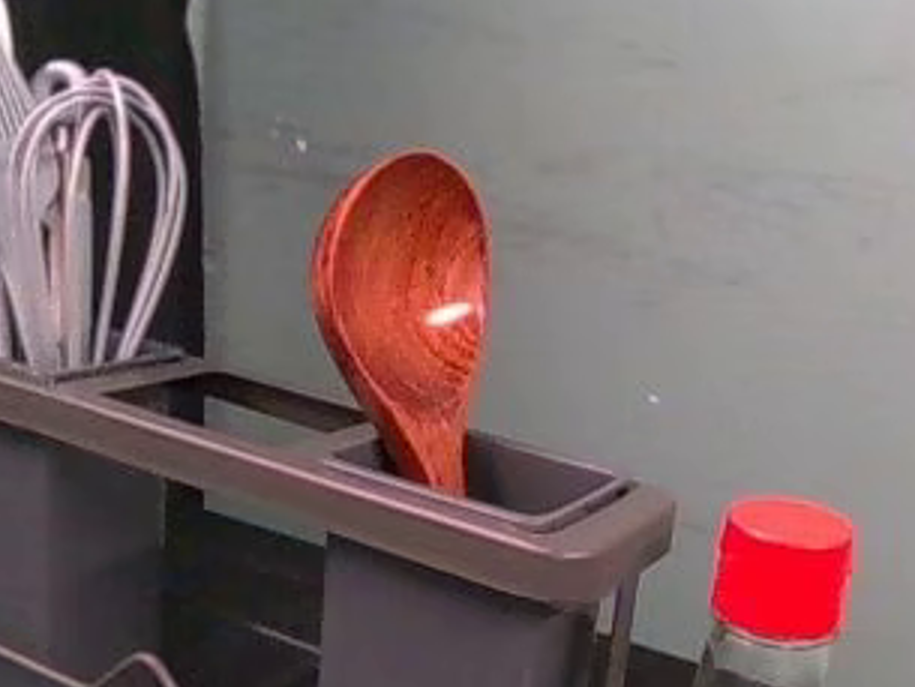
> Width of the red cap greater than 2 in?
no
> Estimate how far from the lens the red cap is. Report lengths in inches.
Roughly 9.8 in from the viewpoint.
